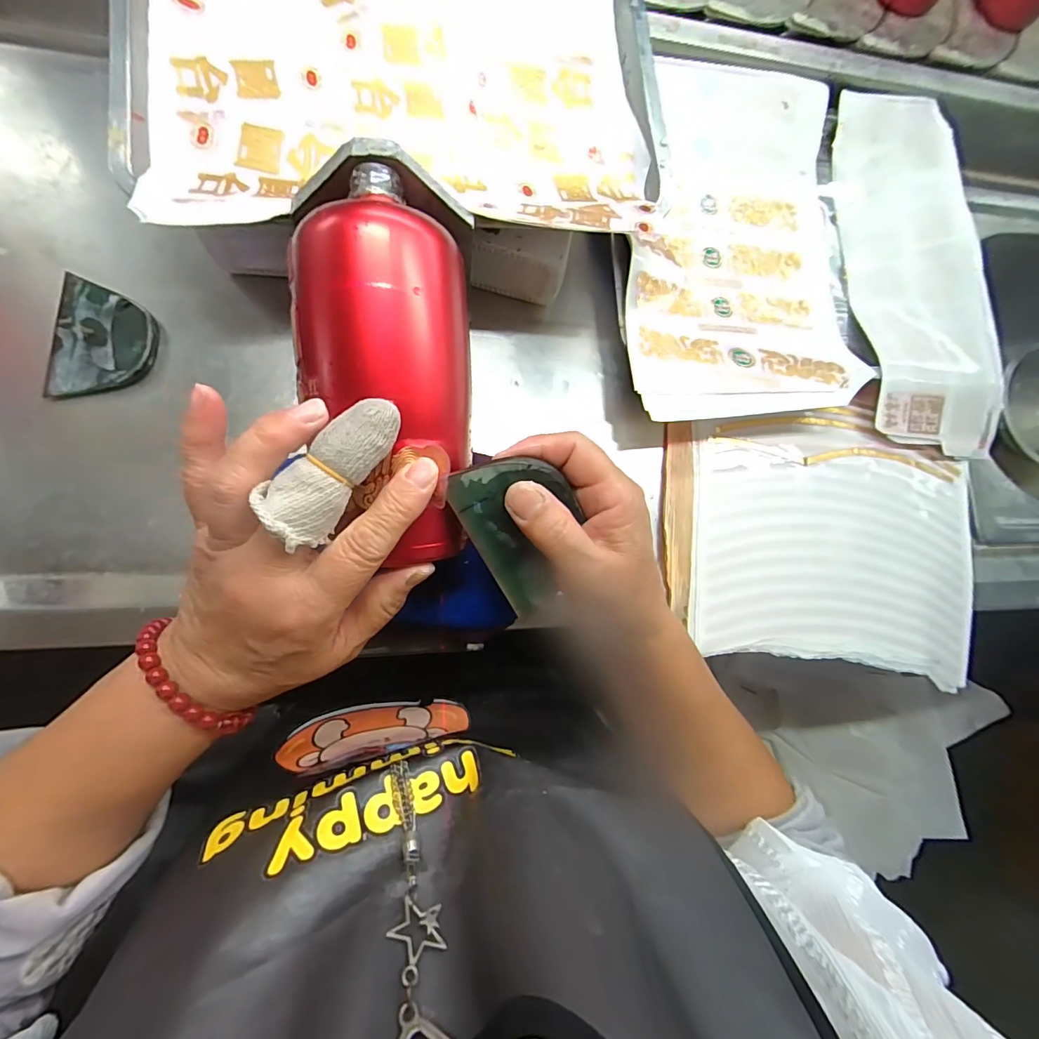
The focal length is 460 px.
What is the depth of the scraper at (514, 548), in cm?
23.1
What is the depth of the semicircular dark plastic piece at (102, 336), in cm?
30.7
